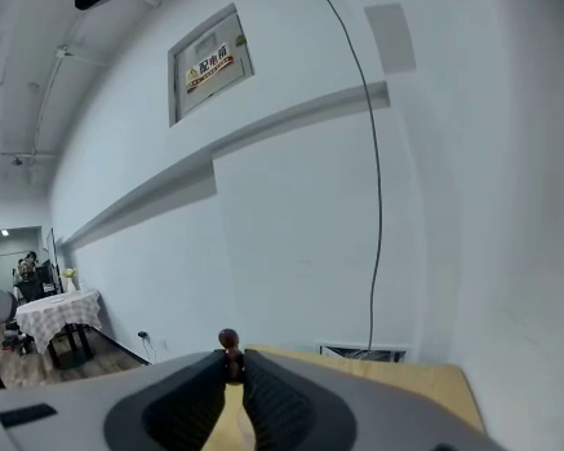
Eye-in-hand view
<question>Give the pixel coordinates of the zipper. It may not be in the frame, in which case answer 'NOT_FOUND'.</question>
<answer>NOT_FOUND</answer>
<question>Point to a checked-cloth table, then give the depth in centimeters. It may not be in the frame, in which case answer 'NOT_FOUND'.</question>
<answer>(63, 309), 96.1cm</answer>
